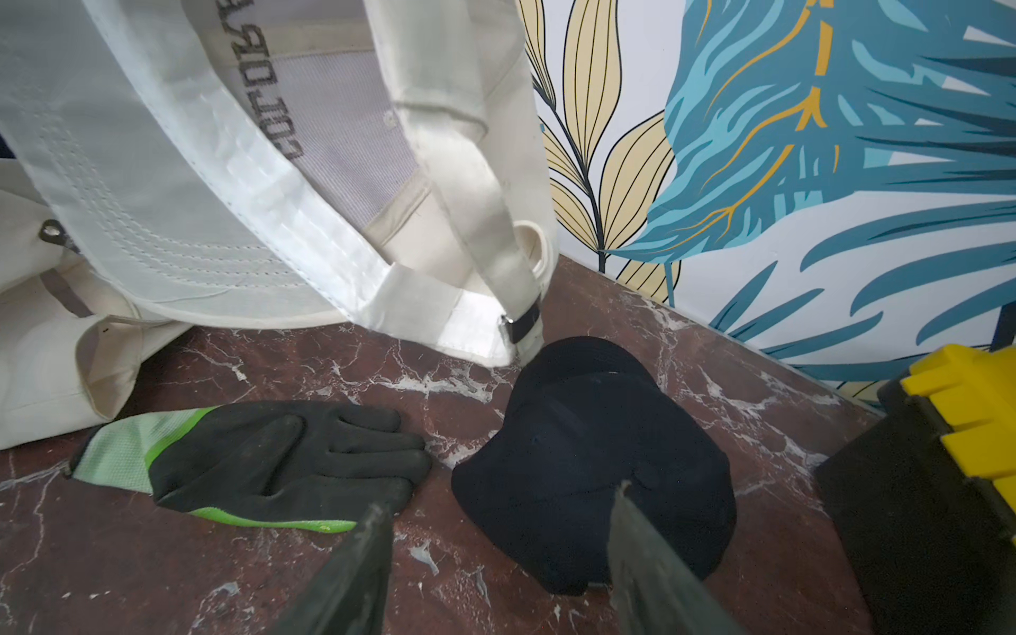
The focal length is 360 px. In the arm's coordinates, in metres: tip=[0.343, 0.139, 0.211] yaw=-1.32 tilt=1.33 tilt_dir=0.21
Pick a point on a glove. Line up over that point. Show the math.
Glove: pixel (263, 456)
Spot straight below the gripper: below the picture
Error right in the picture ≈ -0.155 m
Error up in the picture ≈ 0.100 m
Picture right, in the arm's axes = (cos(yaw), sin(yaw)) = (cos(-1.32), sin(-1.32)) = (0.248, -0.969)
Picture up, in the arm's axes = (-sin(yaw), cos(yaw)) = (0.969, 0.248)
Move = error right × picture right + error up × picture up = -0.155 × (0.248, -0.969) + 0.100 × (0.969, 0.248) = (0.058, 0.175) m
Goal = tip + move = (0.343, 0.139) + (0.058, 0.175) = (0.401, 0.314) m
Length of the move = √(0.058² + 0.175²) = 0.184 m
Already lined up (within 0.02 m)? 0.184 ≥ 0.02, so no
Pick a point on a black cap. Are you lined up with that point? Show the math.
Black cap: pixel (594, 456)
Spot straight below the gripper: below the picture
Error right in the picture ≈ 0.069 m
Error up in the picture ≈ 0.068 m
Picture right, in the arm's axes = (cos(yaw), sin(yaw)) = (cos(-1.32), sin(-1.32)) = (0.248, -0.969)
Picture up, in the arm's axes = (-sin(yaw), cos(yaw)) = (0.969, 0.248)
Move = error right × picture right + error up × picture up = 0.069 × (0.248, -0.969) + 0.068 × (0.969, 0.248) = (0.083, -0.050) m
Goal = tip + move = (0.343, 0.139) + (0.083, -0.050) = (0.426, 0.089) m
Length of the move = √(0.083² + (-0.050)²) = 0.097 m
Lined up (within 0.02 m)? 0.097 ≥ 0.02, so no
